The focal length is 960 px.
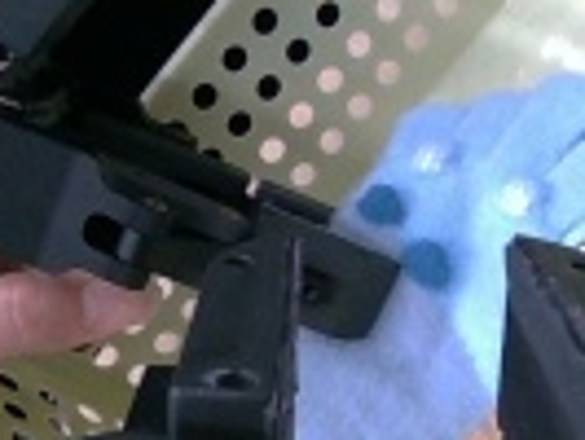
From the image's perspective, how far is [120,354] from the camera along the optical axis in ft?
1.069

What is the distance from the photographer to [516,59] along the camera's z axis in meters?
0.319

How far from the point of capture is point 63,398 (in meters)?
0.310

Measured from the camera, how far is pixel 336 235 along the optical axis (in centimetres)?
24.2

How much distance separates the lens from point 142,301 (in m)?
0.236

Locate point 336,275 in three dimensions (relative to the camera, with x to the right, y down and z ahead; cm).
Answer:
(1.1, 1.4, 24.3)

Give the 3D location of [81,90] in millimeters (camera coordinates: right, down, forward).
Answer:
(-58, -36, 267)

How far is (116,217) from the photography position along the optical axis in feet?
0.695

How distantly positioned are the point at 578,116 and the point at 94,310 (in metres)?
0.140

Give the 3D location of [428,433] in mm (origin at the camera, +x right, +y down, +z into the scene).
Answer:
(35, 55, 243)

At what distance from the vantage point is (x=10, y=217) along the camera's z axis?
21.6 centimetres

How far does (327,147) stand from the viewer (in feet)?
1.092

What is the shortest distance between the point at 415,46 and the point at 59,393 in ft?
0.546

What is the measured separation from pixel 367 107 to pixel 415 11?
3.6cm

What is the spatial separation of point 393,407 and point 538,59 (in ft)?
0.431

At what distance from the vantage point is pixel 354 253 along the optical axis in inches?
9.53
